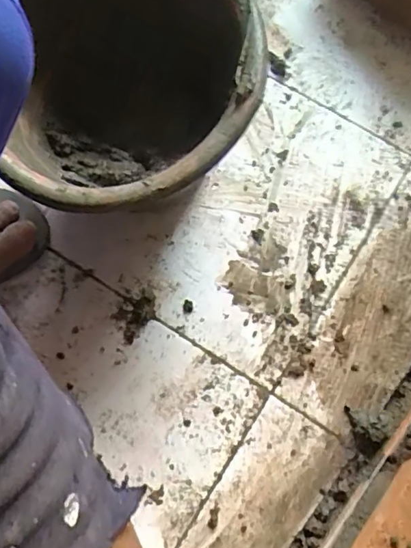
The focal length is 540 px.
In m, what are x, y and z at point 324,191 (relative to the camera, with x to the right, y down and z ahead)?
(0.129, -0.089, 0.572)

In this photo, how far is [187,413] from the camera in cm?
52.1

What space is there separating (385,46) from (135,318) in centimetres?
42.1

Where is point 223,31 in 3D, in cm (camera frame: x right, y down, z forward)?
(1.6, -21.5, 47.3)

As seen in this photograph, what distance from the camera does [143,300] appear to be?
54.9 cm

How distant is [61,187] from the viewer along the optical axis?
41.7 cm

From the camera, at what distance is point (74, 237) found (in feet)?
1.894

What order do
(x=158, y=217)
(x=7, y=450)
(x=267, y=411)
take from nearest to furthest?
(x=7, y=450) → (x=267, y=411) → (x=158, y=217)

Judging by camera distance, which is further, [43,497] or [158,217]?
[158,217]

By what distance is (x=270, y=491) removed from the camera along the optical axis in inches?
19.62

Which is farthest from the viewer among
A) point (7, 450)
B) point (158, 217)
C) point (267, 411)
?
point (158, 217)

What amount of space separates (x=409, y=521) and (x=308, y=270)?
26.0 cm

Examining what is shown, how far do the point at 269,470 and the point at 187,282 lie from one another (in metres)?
0.200

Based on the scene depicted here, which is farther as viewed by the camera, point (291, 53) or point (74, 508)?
point (291, 53)

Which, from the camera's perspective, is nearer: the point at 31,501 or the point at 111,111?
the point at 31,501

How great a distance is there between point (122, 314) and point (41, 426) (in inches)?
13.98

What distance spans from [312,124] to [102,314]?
12.22 inches

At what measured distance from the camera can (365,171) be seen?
1.891ft

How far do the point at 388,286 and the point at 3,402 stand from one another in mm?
439

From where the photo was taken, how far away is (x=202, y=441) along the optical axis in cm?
51.3

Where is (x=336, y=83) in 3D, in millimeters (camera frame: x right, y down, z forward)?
(151, -220, 605)

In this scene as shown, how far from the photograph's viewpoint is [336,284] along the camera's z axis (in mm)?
544

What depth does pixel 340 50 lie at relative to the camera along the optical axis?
62.0 centimetres
